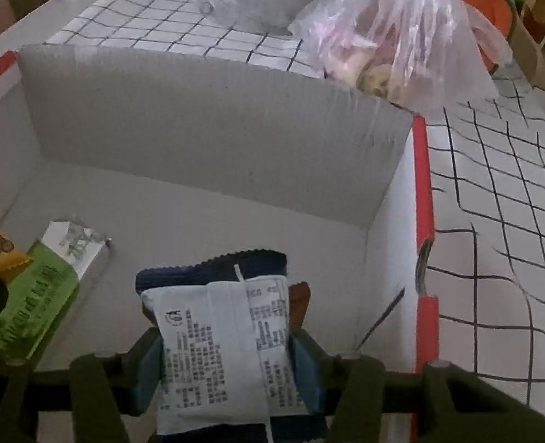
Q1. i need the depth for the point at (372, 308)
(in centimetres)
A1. 22.8

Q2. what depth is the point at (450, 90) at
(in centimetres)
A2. 37.6

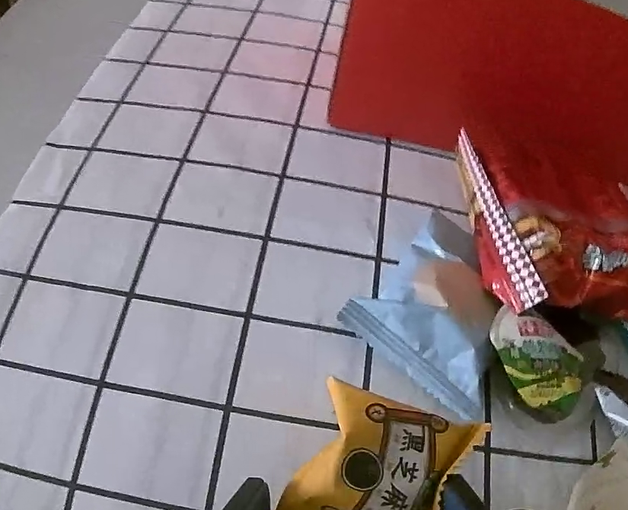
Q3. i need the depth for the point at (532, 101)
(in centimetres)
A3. 24.9

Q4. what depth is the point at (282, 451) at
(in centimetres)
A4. 18.4

